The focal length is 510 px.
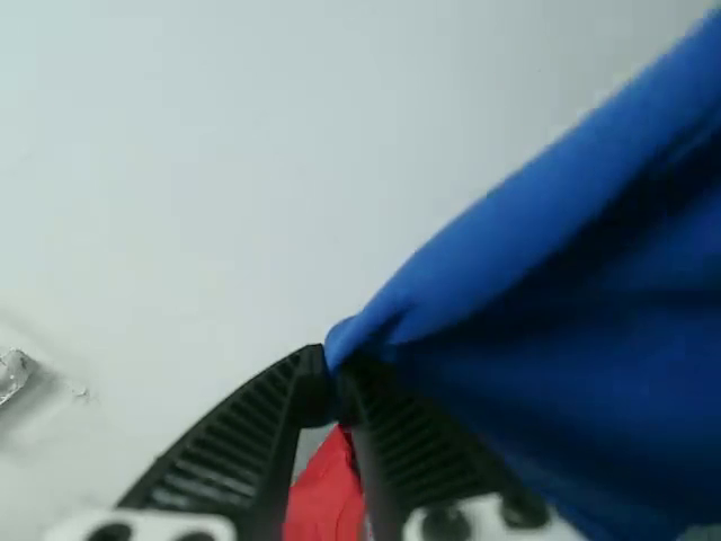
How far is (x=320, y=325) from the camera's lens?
64.6cm

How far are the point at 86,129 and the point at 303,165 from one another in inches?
9.46

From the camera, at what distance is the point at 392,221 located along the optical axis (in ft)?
2.008

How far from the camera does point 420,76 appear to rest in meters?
0.559

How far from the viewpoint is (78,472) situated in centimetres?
69.3

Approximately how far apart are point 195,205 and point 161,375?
0.751 ft

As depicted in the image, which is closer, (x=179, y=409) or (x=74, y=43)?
(x=74, y=43)

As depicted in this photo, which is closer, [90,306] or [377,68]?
[377,68]

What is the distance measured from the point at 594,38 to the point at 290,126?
13.78 inches

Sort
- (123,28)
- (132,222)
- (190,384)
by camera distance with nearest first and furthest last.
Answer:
1. (123,28)
2. (132,222)
3. (190,384)

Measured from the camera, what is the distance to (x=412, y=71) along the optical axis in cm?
55.7

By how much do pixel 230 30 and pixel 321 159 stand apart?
0.163 metres

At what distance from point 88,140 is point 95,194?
0.060 metres

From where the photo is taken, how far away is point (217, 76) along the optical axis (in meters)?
0.553

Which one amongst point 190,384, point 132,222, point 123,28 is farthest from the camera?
point 190,384

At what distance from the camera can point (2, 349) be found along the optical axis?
630 mm

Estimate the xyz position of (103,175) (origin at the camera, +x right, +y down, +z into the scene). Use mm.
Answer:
(-290, -109, 577)

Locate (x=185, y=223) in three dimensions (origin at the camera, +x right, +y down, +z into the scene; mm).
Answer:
(-205, -56, 598)

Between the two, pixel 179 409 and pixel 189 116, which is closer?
pixel 189 116

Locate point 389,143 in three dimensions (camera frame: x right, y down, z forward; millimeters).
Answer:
(34, -146, 582)

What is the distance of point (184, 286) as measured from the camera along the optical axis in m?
0.621

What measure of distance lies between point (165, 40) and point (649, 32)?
0.529m

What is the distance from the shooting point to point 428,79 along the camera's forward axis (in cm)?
56.1
